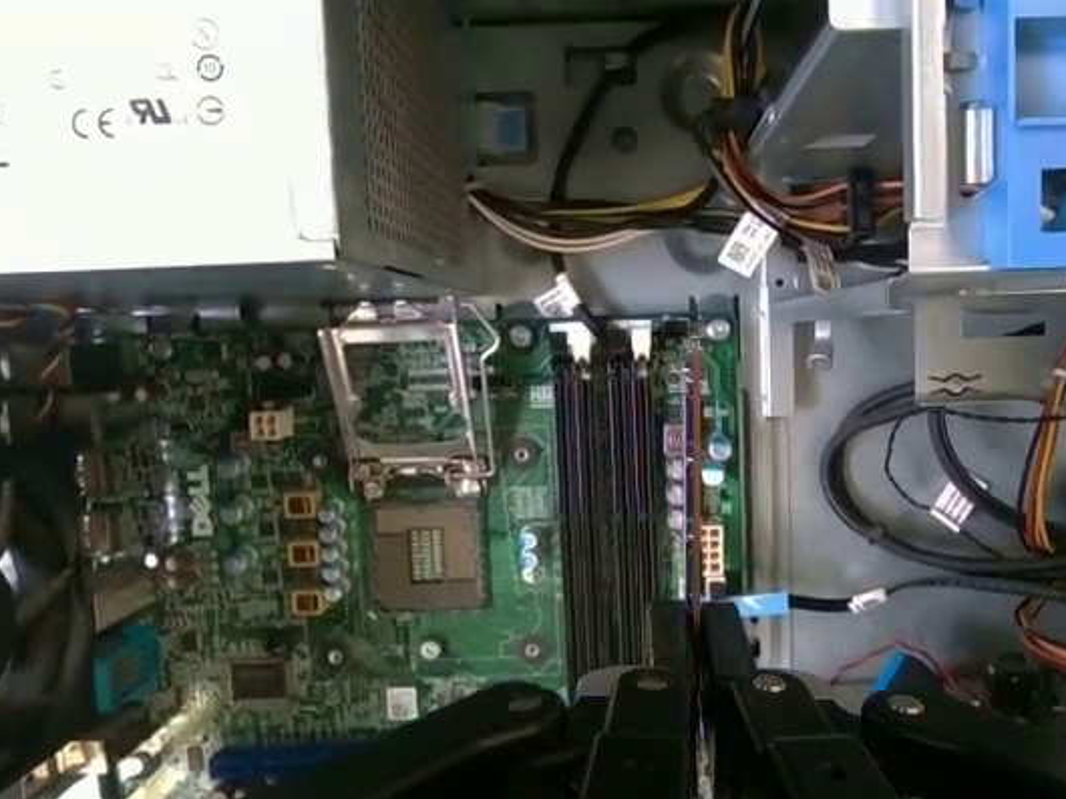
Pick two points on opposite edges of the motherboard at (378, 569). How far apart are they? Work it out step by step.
Physical span ≈ 22.2 cm
Opposite edges: (156, 586), (743, 543)
Apparent span = √((743 − 156)² + (586 − 543)²) = 589 px
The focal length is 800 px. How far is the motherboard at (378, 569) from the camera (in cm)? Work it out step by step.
Distance = focal length × physical span / apparent span = 800 × 22.2 / 589 = 30.2 cm
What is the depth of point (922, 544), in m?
0.312
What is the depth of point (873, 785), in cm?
8.6
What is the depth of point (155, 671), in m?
0.299
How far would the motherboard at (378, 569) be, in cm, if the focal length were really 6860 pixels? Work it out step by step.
Distance = focal length × physical span / apparent span = 6860 × 22.2 / 589 = 258.6 cm
